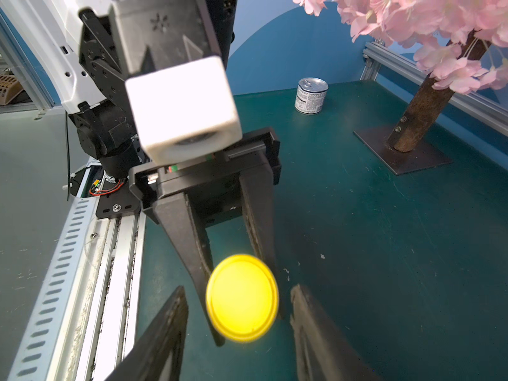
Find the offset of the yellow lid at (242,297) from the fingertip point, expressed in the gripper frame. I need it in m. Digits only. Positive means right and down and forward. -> (+0.002, -0.001, +0.001)
